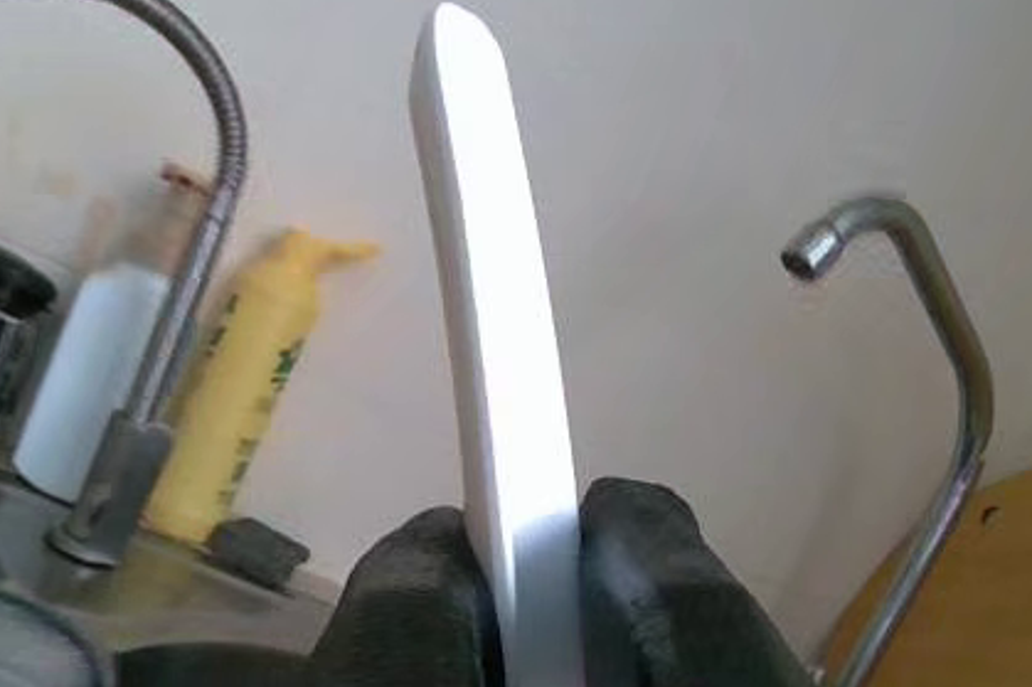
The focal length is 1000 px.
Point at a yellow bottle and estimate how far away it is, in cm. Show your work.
Position in the image: (272, 309)
Opposite edges: (156, 530), (321, 239)
Apparent span = √((321 - 156)² + (530 - 239)²) = 335 px
Physical span ≈ 19.0 cm
Depth = focal length × physical span / apparent span = 1000 × 19.0 / 335 = 56.7 cm
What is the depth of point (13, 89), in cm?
54.8
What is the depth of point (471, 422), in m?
0.093
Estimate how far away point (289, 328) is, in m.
0.560
